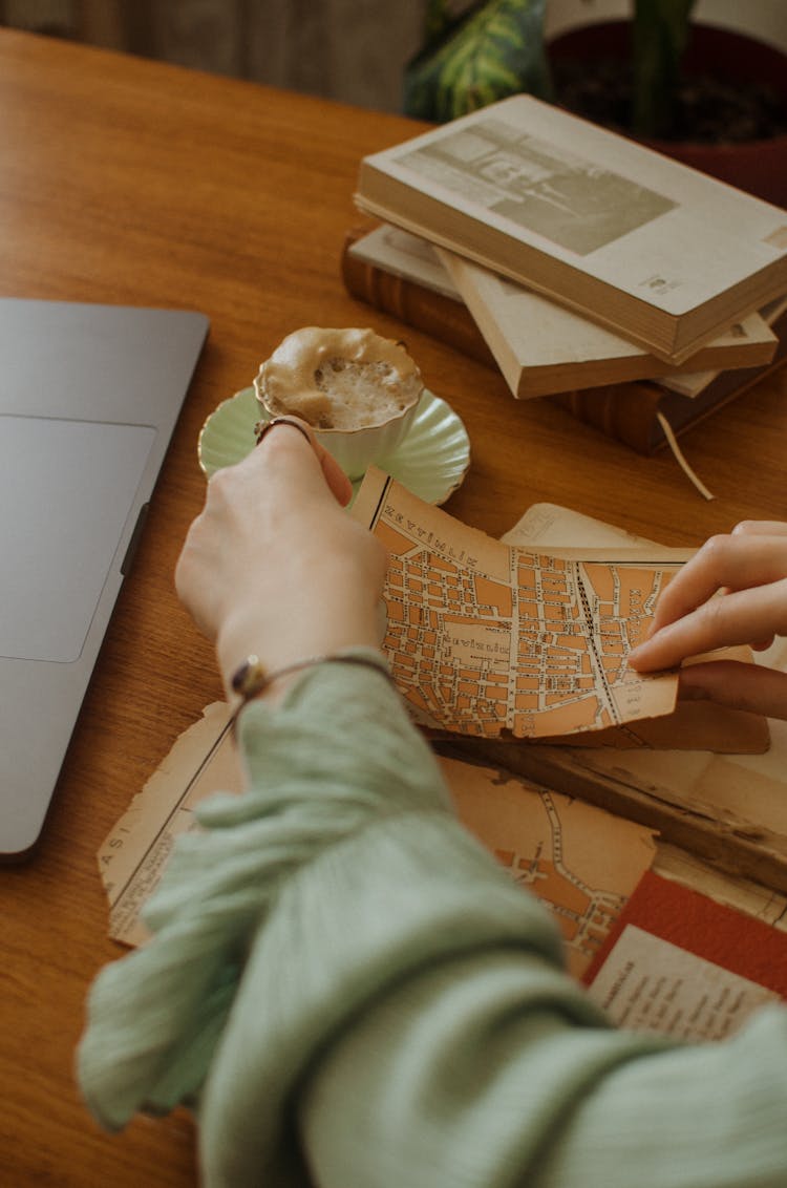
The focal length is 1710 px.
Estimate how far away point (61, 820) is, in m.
0.750
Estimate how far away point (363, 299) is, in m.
1.065
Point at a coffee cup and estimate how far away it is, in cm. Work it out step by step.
Position in the image: (343, 390)
Edge pixels: (270, 358), (410, 423)
Size in the image = √((410 − 270)² + (423 − 358)²) = 154 px
Actual size ≈ 8.1 cm
Depth = focal length × actual size / size in the image = 1710 × 8.1 / 154 = 89.9 cm
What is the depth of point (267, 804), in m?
0.627
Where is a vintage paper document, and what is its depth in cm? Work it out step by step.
Position in the image: (483, 802)
Edge pixels: (123, 817), (650, 860)
Size in the image = √((650 − 123)² + (860 − 817)²) = 529 px
Actual size ≈ 23.0 cm
Depth = focal length × actual size / size in the image = 1710 × 23.0 / 529 = 74.3 cm
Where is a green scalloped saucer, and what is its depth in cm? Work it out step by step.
Position in the image: (408, 464)
Edge pixels: (201, 430), (468, 457)
Size in the image = √((468 − 201)² + (457 − 430)²) = 268 px
Actual size ≈ 14.4 cm
Depth = focal length × actual size / size in the image = 1710 × 14.4 / 268 = 91.9 cm
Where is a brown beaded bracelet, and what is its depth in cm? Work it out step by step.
Position in the image: (263, 678)
Edge pixels: (231, 681), (382, 657)
Size in the image = √((382 − 231)² + (681 − 657)²) = 153 px
Actual size ≈ 6.3 cm
Depth = focal length × actual size / size in the image = 1710 × 6.3 / 153 = 70.4 cm
